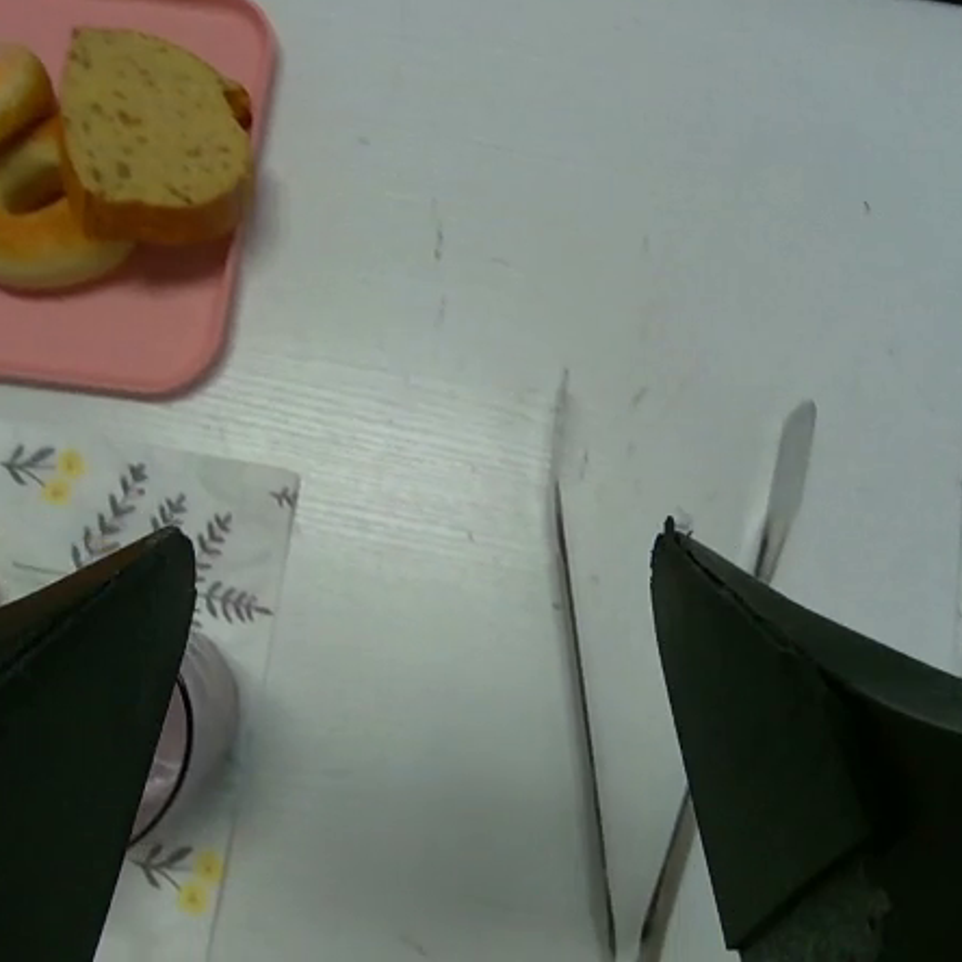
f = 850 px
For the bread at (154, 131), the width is 0.082 m.
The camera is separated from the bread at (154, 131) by 0.378 m.
